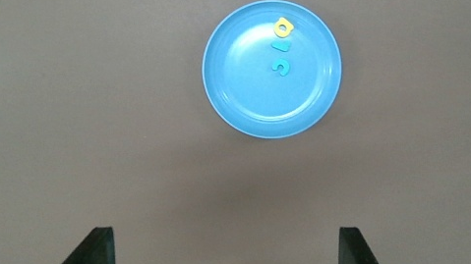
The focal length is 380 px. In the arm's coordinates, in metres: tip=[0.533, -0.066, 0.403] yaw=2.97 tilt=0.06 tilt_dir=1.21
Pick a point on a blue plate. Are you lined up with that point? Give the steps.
Blue plate: pixel (271, 67)
Spot straight below the gripper: (248, 93)
Gap right in the image ≈ 0.036 m
Gap up in the image ≈ 0.038 m
Image right, in the arm's axes = (cos(yaw), sin(yaw)) = (cos(2.97), sin(2.97)) = (-0.985, 0.171)
Image up, in the arm's axes = (-sin(yaw), cos(yaw)) = (-0.171, -0.985)
Move = gap right × image right + gap up × image up = 0.036 × (-0.985, 0.171) + 0.038 × (-0.171, -0.985) = (-0.042, -0.031) m
Goal = tip + move = (0.533, -0.066) + (-0.042, -0.031) = (0.491, -0.097) m
Distance to move = √((-0.042)² + (-0.031)²) = 0.052 m
Lined up (within 0.02 m)? 0.052 ≥ 0.02, so no
